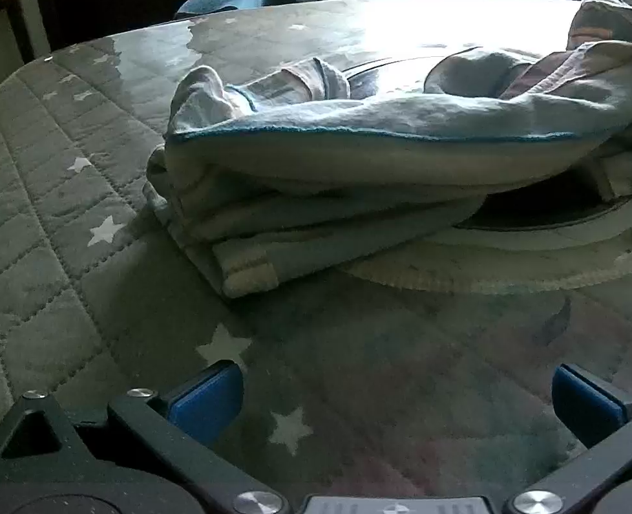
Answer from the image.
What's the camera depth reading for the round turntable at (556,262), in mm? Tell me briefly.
196 millimetres.
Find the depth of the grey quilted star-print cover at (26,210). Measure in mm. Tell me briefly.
296 millimetres, roughly.
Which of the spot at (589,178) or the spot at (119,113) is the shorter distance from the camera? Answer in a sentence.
It looks like the spot at (589,178) is nearer.
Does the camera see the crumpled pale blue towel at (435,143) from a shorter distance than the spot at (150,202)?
Yep.
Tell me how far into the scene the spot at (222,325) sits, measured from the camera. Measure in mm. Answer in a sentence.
The camera is 199 millimetres from the spot at (222,325).
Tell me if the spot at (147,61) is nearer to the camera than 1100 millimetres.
Yep.
